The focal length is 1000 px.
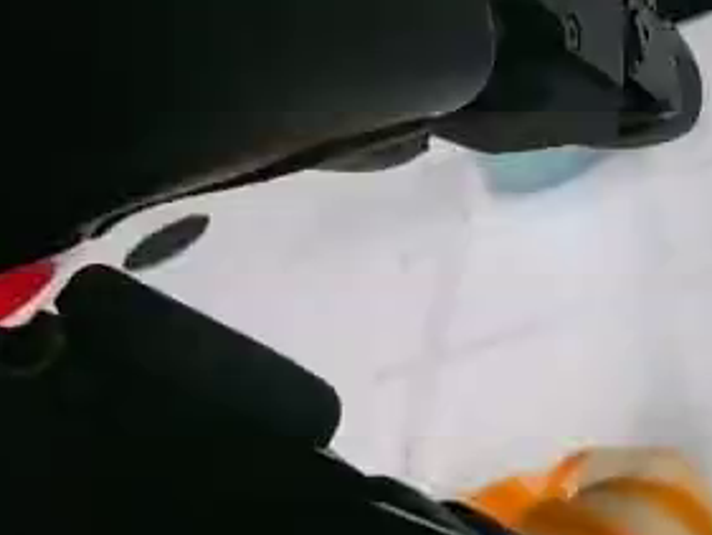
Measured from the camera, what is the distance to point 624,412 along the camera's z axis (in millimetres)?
305

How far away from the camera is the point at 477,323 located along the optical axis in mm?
391

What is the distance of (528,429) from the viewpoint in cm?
32.1

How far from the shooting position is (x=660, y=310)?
1.122ft

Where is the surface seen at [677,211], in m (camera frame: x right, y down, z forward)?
(0.129, -0.023, 0.393)

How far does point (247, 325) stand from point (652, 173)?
20.3 cm

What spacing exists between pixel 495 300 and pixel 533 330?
0.112 ft

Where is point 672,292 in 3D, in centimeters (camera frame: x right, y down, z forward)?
(11.3, 0.9, 34.8)

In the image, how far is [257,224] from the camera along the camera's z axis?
605mm

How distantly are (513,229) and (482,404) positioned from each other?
12.3 centimetres

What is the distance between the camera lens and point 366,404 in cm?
38.1

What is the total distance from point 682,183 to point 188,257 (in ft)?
1.01

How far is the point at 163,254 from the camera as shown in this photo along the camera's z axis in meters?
0.64

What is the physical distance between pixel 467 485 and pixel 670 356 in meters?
0.08

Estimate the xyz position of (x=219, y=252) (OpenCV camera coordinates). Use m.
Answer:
(-0.076, -0.007, 0.592)

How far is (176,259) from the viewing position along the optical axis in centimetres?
61.8

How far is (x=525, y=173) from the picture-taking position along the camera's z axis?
472mm

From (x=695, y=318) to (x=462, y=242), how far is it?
0.15 meters
